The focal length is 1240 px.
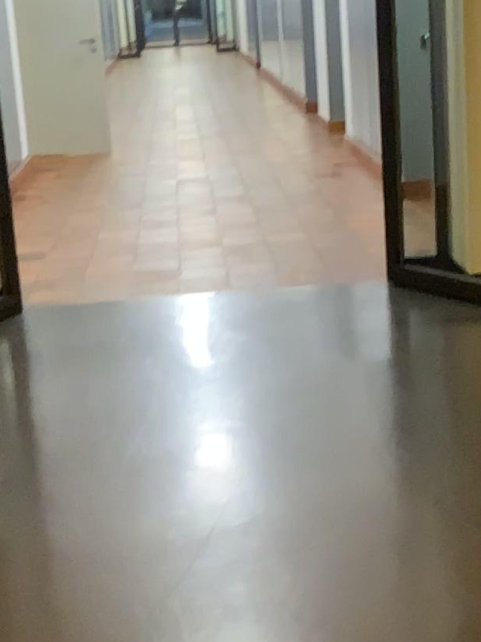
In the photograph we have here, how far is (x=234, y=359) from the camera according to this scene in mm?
4946

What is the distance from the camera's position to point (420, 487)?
3608 millimetres

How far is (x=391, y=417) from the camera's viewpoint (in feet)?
13.7

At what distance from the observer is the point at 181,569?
10.6 feet

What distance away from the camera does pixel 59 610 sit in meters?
3.05
